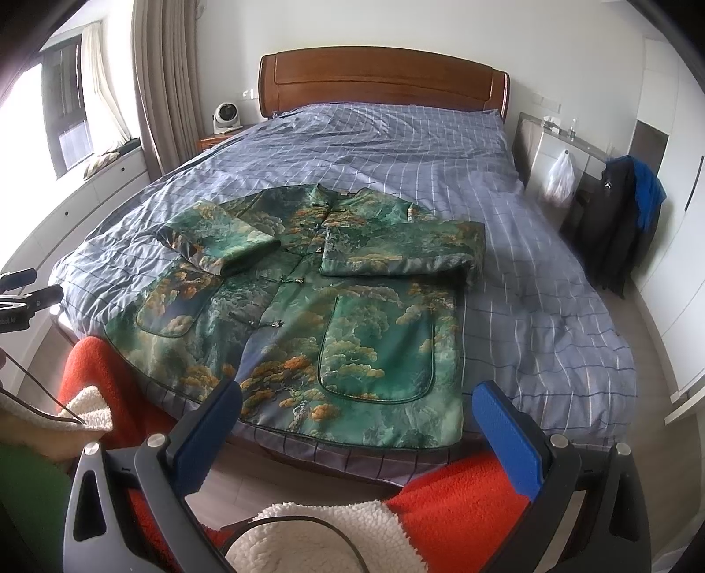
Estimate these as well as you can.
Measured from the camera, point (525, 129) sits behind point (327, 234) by 881 millimetres.
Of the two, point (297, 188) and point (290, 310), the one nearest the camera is point (290, 310).
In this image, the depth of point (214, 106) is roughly 1721 millimetres.
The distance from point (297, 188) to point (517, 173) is 1183 millimetres.
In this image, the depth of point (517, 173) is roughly 1122 millimetres.
